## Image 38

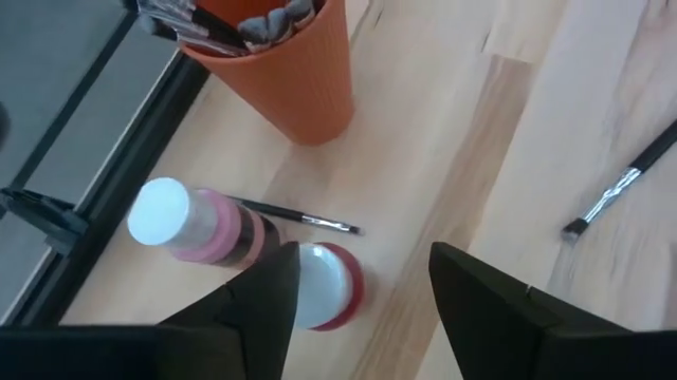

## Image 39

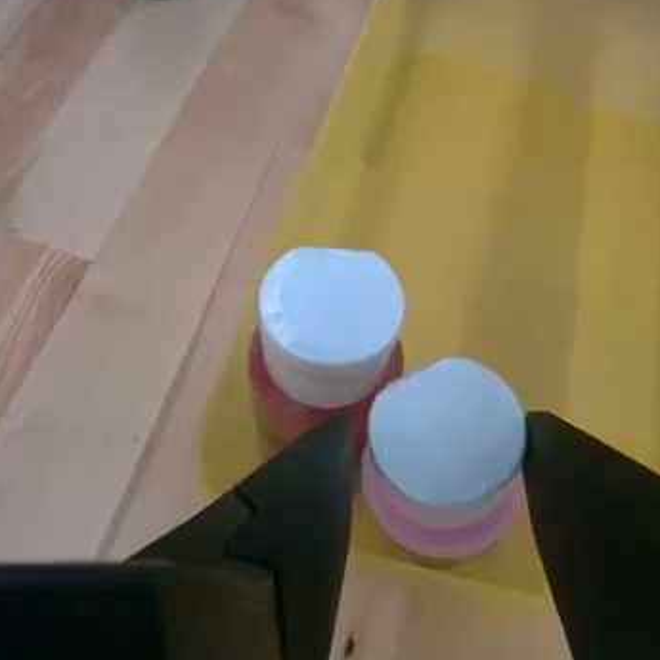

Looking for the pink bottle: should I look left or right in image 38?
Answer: Left
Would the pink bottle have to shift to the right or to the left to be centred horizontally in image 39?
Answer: Left
